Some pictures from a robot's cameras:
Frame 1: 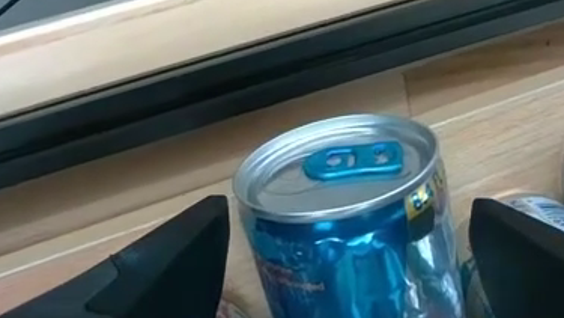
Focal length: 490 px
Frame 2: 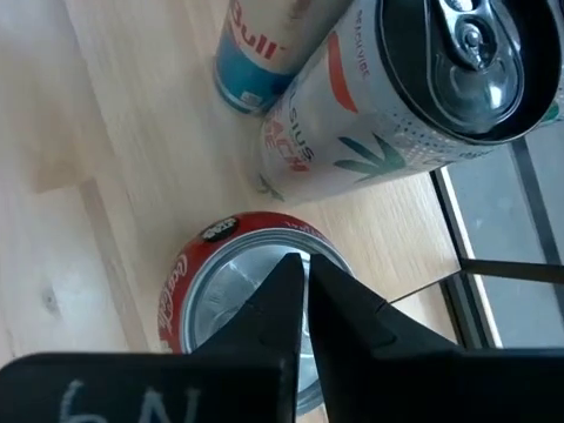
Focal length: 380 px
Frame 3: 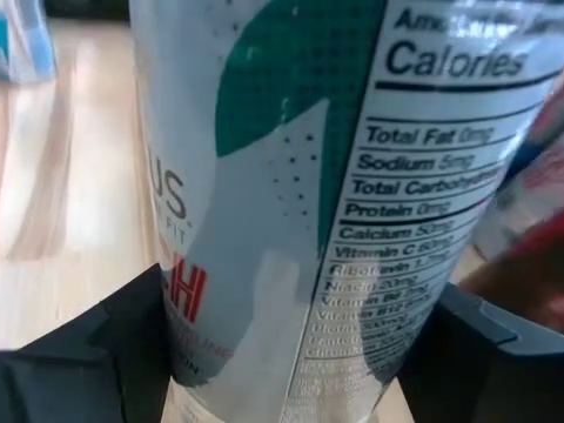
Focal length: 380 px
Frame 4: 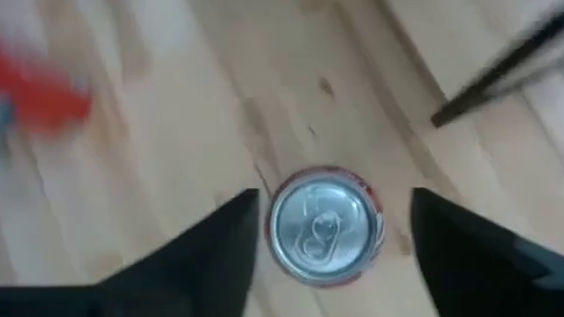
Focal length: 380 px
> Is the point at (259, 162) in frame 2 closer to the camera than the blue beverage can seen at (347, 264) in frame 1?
Nope
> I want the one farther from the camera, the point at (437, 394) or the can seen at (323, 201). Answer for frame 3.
The point at (437, 394)
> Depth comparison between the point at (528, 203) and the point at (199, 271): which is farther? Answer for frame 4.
The point at (528, 203)
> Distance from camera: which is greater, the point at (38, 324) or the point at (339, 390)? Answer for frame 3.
The point at (38, 324)
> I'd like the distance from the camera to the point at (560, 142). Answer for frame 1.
0.160 m
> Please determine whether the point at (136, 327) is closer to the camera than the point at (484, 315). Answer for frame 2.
Yep
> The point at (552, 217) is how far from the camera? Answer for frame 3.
0.169 m
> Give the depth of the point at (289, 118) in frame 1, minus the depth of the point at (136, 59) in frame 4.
-0.170 m
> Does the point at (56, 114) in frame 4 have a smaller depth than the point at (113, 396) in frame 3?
Nope
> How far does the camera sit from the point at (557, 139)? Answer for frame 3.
0.226 m
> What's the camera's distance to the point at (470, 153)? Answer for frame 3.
0.050 m
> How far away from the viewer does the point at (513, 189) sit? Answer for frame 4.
0.292 m
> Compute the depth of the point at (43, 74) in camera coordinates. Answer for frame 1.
0.161 m
